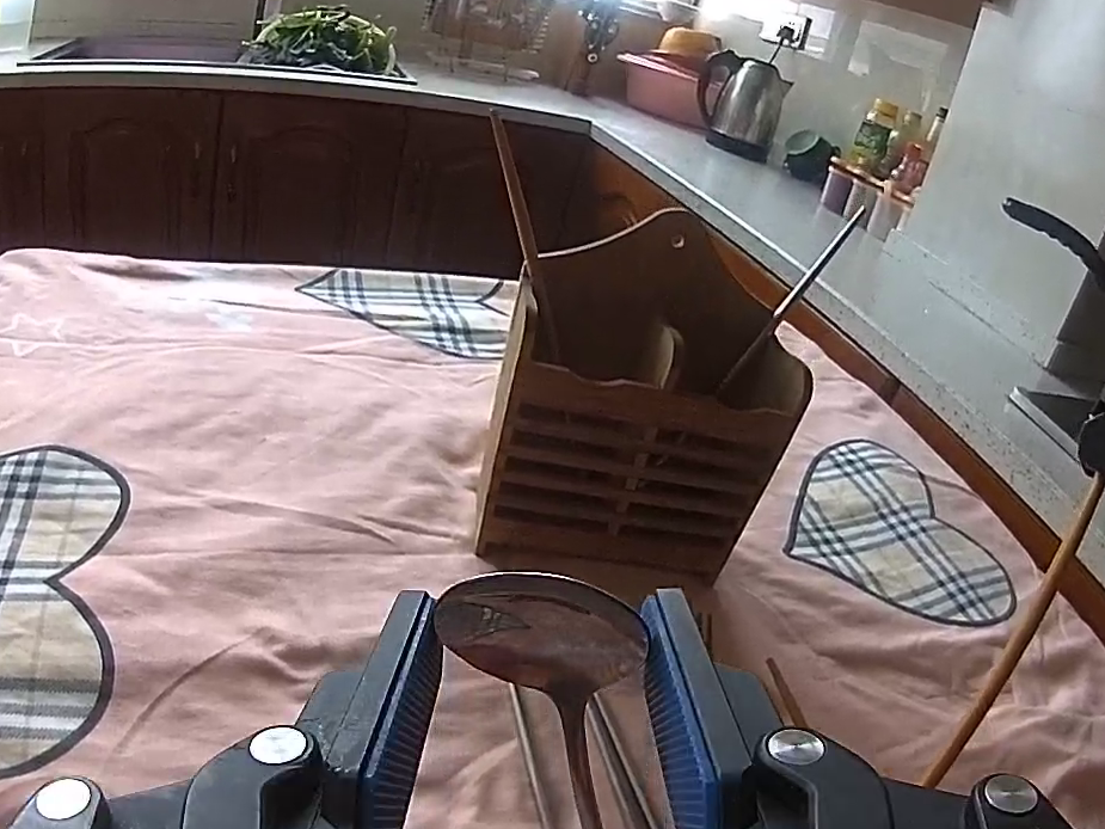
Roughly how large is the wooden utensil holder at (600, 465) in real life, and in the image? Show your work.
Actual size ≈ 18.8 cm
Edge pixels: (620, 563), (688, 214)
Size in pixels = √((688 - 620)² + (563 - 214)²) = 356 px
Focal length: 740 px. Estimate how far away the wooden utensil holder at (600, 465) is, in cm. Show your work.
Distance from the camera = focal length · actual size / size in pixels = 740 · 18.8 / 356 = 39.1 cm
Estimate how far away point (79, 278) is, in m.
0.51
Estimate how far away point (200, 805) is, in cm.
6.6
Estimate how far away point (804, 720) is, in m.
0.33
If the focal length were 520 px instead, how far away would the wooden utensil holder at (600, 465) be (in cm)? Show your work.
Distance from the camera = focal length · actual size / size in pixels = 520 · 18.8 / 356 = 27.5 cm
